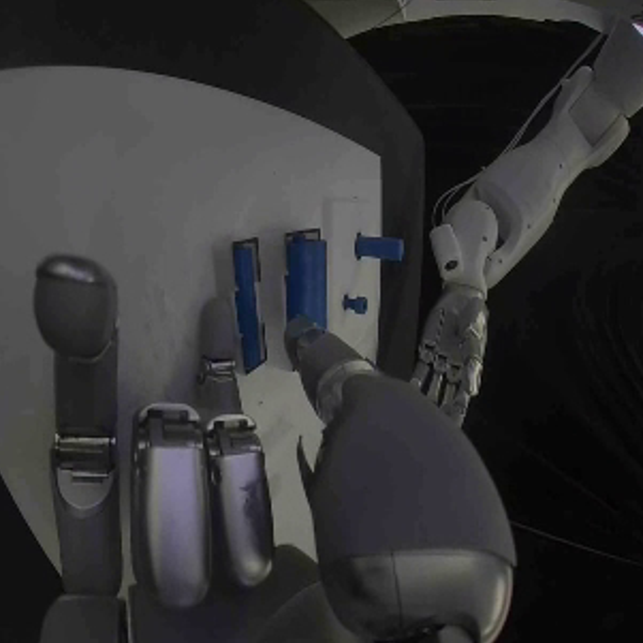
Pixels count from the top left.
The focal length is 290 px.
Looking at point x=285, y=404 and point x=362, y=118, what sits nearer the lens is point x=285, y=404.
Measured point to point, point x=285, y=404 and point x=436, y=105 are 1.287m apart.
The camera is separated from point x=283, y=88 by 0.170m.
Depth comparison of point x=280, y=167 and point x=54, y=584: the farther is point x=280, y=167.
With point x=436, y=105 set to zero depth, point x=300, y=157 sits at -0.890m.
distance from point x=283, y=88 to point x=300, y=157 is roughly 0.039m
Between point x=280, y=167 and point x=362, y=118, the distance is 0.166m.
